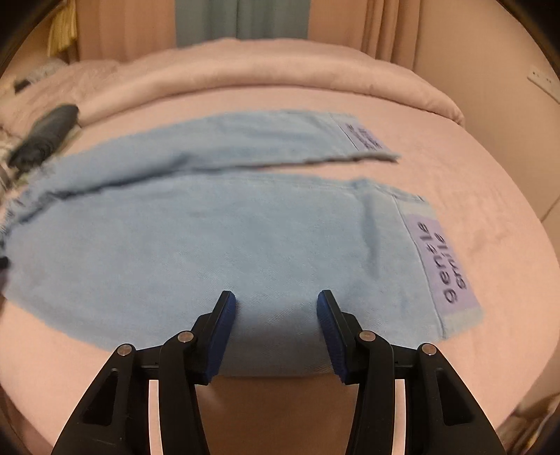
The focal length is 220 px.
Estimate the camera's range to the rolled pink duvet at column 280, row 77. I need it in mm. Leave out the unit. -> 376
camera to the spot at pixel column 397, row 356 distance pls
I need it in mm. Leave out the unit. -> 62
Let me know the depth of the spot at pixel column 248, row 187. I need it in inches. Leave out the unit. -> 6.2
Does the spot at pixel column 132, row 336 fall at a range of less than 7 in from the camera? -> yep
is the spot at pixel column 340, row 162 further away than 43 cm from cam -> nope
